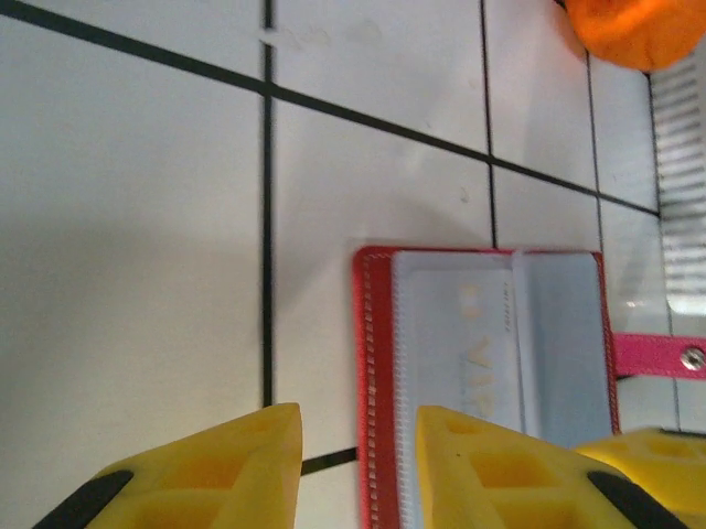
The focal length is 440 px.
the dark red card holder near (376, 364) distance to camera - 12.7 cm
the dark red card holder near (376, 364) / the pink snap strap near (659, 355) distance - 17.2 cm
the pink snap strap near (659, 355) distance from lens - 21.5 cm
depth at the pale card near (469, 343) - 15.3 cm
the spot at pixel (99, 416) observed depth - 8.6 cm
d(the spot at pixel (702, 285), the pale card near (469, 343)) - 21.2 cm
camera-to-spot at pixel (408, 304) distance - 13.9 cm
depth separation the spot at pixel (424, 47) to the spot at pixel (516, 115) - 3.5 cm
